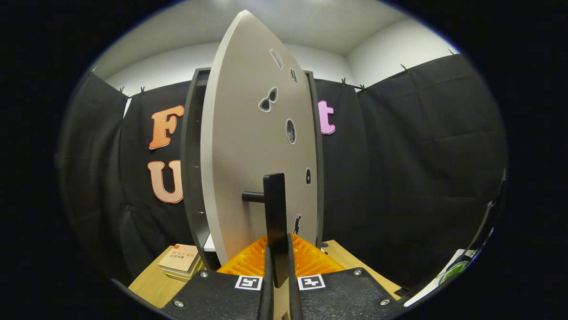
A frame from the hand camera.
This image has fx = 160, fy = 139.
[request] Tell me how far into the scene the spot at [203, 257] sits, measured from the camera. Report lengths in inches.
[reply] 3 inches
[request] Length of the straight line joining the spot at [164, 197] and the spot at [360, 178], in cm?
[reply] 35 centimetres
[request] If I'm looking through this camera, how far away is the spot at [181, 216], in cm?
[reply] 21 centimetres
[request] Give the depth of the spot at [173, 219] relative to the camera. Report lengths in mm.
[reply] 209 millimetres
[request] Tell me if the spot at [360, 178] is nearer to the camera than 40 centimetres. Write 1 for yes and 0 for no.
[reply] 1
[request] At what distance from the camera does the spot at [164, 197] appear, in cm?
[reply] 21 centimetres
